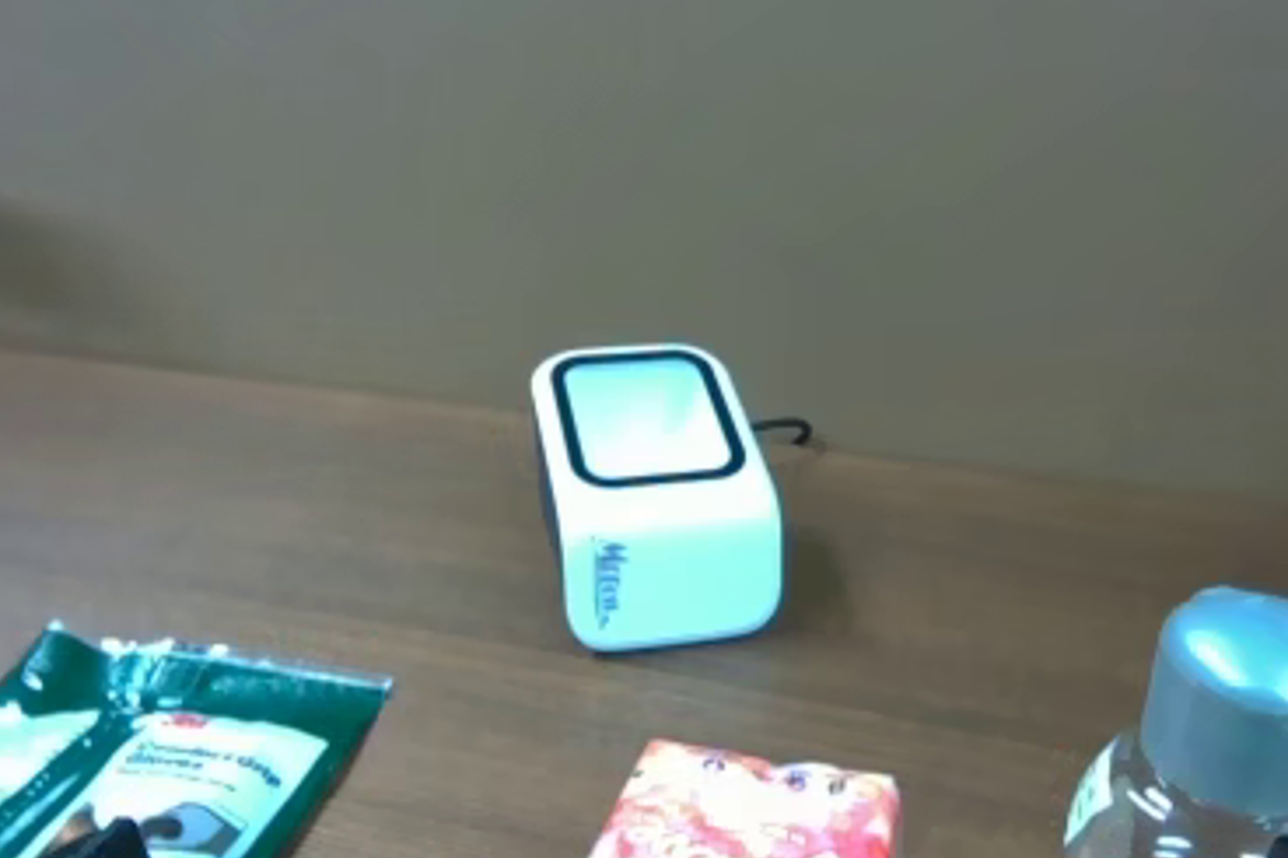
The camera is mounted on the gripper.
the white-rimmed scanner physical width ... 9 cm
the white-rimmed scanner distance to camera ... 44 cm
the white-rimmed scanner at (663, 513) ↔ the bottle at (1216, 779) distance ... 29 cm
